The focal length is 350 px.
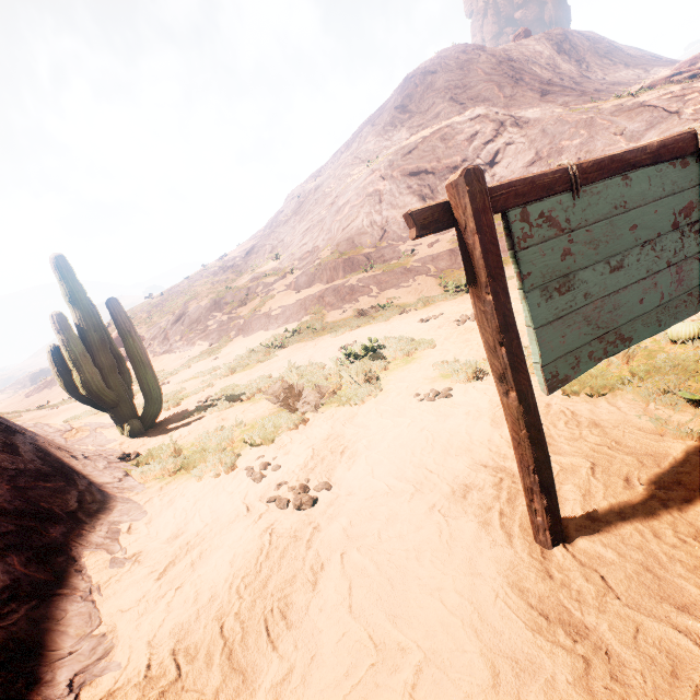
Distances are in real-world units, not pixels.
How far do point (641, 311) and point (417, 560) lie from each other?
228 centimetres

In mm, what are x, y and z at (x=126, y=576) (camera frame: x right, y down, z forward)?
(-1928, 1957, 3018)

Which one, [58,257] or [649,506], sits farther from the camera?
[58,257]

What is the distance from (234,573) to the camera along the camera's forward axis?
8.83ft

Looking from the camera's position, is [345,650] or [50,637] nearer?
[345,650]

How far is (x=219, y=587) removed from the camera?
2.61 metres

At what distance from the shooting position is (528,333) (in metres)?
2.12

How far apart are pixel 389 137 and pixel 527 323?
40266 mm

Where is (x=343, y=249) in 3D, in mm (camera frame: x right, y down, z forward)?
(-402, -6688, 23391)

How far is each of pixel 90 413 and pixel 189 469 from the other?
1141cm

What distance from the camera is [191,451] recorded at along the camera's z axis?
5613 mm

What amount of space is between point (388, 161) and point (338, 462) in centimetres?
2793

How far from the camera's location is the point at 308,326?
16.0 m

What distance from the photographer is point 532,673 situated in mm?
1563

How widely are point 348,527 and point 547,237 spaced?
2.43 meters

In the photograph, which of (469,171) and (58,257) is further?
(58,257)

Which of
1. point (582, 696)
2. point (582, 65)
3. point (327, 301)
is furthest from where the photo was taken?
point (582, 65)

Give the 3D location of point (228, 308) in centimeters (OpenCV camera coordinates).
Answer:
(-899, -302, 2580)

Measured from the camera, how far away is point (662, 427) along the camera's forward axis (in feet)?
9.58

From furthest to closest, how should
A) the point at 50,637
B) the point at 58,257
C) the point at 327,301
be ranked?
the point at 327,301
the point at 58,257
the point at 50,637

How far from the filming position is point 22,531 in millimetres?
3143

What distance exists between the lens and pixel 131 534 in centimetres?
363

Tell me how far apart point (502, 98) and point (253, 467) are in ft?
130
